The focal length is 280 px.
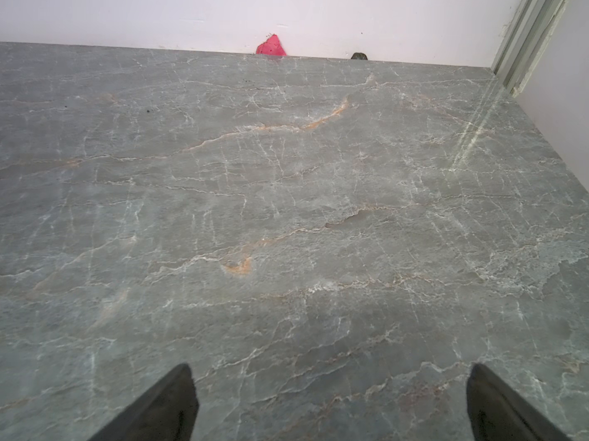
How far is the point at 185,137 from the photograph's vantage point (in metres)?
0.280

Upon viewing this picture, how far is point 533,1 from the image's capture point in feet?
1.004

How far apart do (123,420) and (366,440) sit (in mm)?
111

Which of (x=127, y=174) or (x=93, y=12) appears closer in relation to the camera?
(x=127, y=174)

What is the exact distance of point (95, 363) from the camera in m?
0.163

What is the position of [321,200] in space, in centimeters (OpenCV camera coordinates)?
(2.4, -1.5, 22.6)

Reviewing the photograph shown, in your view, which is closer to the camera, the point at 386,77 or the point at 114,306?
the point at 114,306

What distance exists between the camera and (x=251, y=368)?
15.6 cm

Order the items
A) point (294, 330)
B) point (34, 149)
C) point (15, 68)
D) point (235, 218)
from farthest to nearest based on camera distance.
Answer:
point (15, 68), point (34, 149), point (235, 218), point (294, 330)

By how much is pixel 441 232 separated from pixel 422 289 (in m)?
0.051

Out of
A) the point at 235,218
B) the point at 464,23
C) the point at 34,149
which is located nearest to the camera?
the point at 235,218

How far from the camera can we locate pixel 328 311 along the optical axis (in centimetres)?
17.2

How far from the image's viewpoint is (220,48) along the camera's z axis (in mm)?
396

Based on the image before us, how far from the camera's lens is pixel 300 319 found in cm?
17.0

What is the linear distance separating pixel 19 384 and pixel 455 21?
0.500 metres

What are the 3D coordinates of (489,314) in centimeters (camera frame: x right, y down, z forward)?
(12.5, 5.6, 16.5)

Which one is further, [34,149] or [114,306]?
[34,149]

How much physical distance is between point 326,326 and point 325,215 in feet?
0.265

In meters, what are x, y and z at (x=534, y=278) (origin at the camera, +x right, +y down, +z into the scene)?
(0.168, 0.038, 0.177)

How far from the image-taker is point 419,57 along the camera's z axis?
374 millimetres

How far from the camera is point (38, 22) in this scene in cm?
39.5

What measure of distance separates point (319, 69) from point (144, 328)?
33.0 centimetres

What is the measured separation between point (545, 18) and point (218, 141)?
41.4 cm
